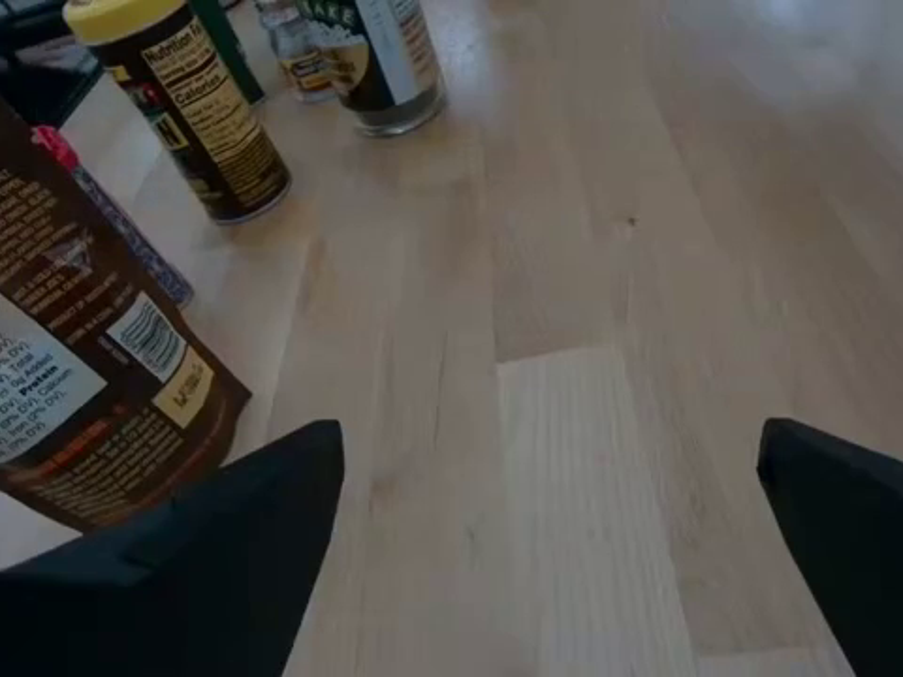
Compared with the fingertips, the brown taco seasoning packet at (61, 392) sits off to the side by 5.2 inches left.
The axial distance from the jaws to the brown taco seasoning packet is 2.3 inches.
